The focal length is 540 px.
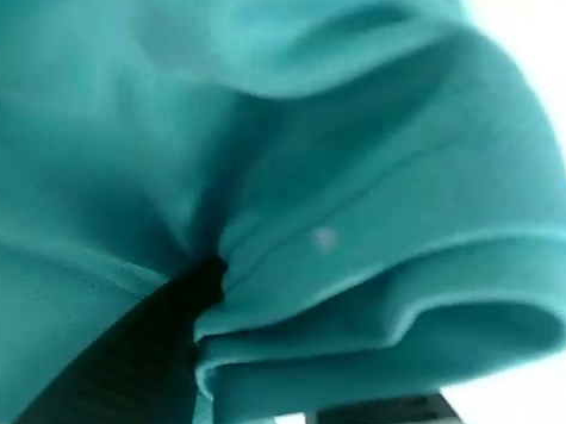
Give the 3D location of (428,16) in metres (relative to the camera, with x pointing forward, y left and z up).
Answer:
(0.092, -0.024, 0.033)

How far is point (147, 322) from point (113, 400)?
0.020 metres

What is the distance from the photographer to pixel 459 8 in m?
0.092

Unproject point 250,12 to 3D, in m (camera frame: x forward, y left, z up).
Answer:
(0.090, 0.005, 0.034)

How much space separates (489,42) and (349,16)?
2.4 centimetres

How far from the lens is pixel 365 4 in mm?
91

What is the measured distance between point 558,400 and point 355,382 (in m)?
0.084

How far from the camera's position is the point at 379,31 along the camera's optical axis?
0.307 feet

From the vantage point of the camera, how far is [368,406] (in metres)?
0.087

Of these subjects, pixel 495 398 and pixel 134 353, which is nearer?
pixel 134 353

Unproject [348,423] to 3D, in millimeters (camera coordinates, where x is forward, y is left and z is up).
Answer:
(84, -10, -32)

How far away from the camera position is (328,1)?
9.0 centimetres

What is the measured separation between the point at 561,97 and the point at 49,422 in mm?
103

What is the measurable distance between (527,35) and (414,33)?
20 mm

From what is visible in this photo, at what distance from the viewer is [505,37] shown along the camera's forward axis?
9.5 centimetres

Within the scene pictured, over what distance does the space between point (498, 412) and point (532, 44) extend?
101 mm

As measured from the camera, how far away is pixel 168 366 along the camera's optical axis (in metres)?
0.094

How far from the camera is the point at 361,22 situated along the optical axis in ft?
0.306

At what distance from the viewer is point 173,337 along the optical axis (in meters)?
0.101
